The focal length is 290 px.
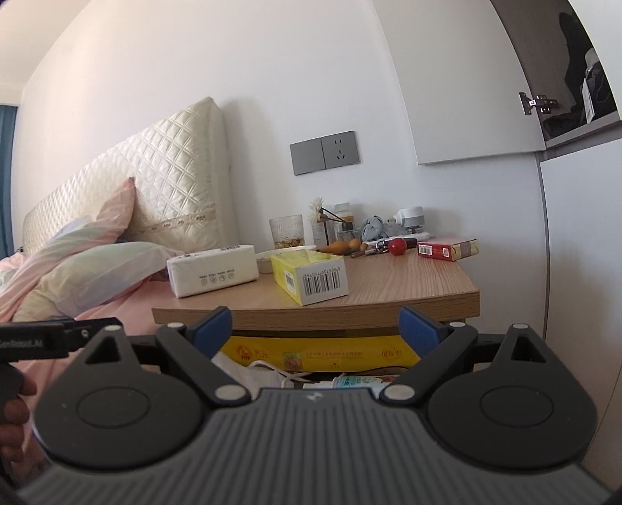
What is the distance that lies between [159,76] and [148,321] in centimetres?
91.6

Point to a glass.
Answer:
[286,231]

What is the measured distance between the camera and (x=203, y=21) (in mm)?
773

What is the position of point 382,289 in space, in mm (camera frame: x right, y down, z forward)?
(70, 51, 295)

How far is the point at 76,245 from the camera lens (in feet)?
1.674

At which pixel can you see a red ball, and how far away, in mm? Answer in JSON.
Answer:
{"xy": [397, 246], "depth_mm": 474}

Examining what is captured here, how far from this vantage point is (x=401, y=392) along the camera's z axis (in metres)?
0.056

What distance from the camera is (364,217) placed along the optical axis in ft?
2.338

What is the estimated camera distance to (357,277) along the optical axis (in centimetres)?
36.9

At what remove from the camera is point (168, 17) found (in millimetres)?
815

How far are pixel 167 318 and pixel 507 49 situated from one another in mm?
943

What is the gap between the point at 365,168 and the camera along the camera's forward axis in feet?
2.286

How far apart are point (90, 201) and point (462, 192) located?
1229mm

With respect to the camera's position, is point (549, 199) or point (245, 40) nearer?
point (549, 199)

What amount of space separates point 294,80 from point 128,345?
2.639ft

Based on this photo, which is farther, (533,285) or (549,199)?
(533,285)

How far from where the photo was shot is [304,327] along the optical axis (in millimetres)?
279

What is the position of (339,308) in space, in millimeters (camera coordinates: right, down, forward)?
(22, 64, 265)
